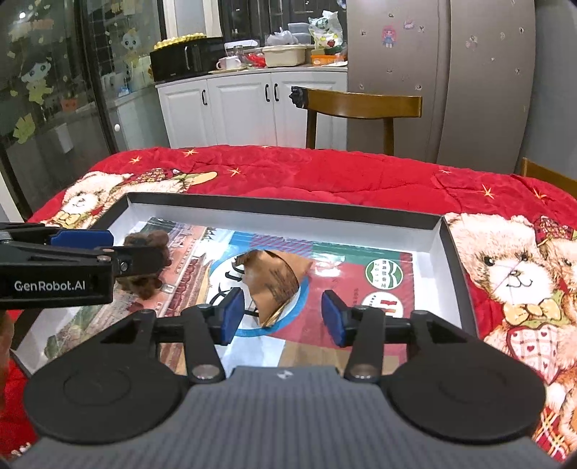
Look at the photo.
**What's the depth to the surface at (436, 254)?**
The distance between the lens and the surface at (436, 254) is 192 mm.

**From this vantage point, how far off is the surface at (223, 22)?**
The surface at (223, 22) has a depth from the camera of 1636 mm.

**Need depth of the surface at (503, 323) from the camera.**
The surface at (503, 323) is at a depth of 148 mm.

